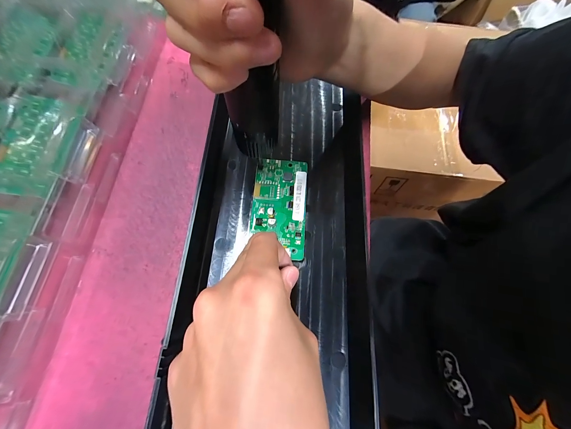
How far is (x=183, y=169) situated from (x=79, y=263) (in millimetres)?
117

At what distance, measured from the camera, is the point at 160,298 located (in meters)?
0.198

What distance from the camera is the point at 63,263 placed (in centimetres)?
20.3

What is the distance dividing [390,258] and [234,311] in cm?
34.2

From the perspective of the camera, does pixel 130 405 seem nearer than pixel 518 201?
Yes

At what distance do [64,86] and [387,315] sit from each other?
0.450 m

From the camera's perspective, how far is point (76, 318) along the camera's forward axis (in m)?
0.191

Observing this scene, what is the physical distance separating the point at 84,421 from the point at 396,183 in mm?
625

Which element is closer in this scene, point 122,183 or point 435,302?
point 122,183

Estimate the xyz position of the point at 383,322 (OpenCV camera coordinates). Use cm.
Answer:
(13.4, 14.9, 33.8)

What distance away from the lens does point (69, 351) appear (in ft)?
0.599

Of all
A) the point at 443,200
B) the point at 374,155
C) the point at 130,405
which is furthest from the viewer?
the point at 443,200

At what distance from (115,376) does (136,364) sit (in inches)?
0.57

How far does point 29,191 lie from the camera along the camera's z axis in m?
0.198

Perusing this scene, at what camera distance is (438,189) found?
594 mm

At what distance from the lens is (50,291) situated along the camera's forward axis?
0.196m

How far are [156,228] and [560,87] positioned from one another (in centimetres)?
34.9

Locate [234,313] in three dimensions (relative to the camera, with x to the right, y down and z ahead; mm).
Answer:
(-22, 42, 105)

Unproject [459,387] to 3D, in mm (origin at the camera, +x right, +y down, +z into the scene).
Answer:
(173, 172, 245)

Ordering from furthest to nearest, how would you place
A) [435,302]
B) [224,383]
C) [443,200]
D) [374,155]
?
[443,200] > [374,155] > [435,302] > [224,383]

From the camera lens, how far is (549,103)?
0.208m

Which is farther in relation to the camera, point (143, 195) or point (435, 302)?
point (435, 302)

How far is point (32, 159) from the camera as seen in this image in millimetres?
208
